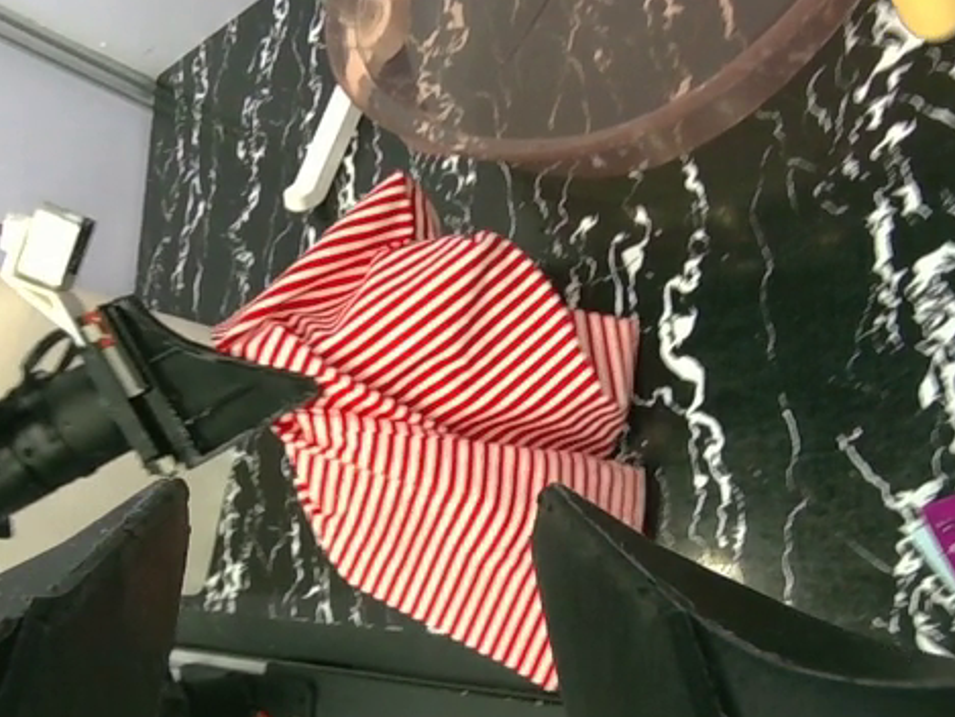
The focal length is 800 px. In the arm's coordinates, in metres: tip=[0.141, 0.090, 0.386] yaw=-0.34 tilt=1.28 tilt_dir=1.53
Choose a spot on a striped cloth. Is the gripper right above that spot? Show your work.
Striped cloth: at (473, 394)
Spot straight below the gripper: (887, 578)
Error right in the image ≈ -0.165 m
Error up in the image ≈ 0.110 m
Image right, in the arm's axes = (cos(yaw), sin(yaw)) = (cos(-0.34), sin(-0.34)) = (0.943, -0.333)
Image up, in the arm's axes = (-sin(yaw), cos(yaw)) = (0.333, 0.943)
Move = error right * image right + error up * image up = -0.165 * (0.943, -0.333) + 0.110 * (0.333, 0.943) = (-0.119, 0.159) m
New position = tip + move = (0.141, 0.090) + (-0.119, 0.159) = (0.022, 0.249) m
Distance to move = sqrt((-0.119)^2 + 0.159^2) = 0.199 m
Lined up (within 0.02 m)? 0.199 >= 0.02, so no
